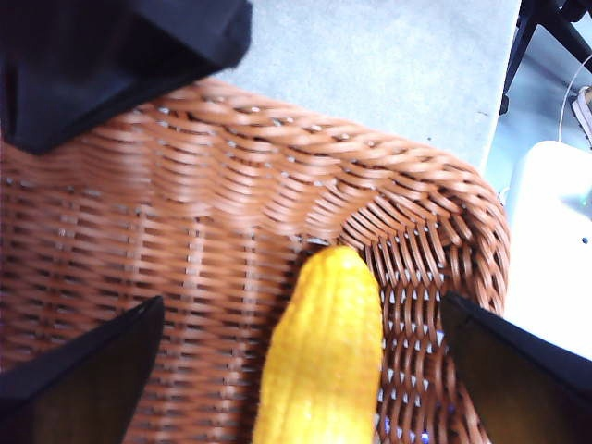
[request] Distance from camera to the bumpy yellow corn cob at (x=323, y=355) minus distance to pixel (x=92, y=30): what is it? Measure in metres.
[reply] 0.052 meters
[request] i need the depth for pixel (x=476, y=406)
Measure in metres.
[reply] 0.067 meters
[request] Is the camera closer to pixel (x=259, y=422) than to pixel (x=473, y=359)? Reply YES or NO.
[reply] NO
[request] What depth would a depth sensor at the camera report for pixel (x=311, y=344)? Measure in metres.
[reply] 0.162 meters
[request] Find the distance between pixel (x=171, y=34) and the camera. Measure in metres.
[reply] 0.104 meters
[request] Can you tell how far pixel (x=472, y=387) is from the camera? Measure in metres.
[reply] 0.079 meters
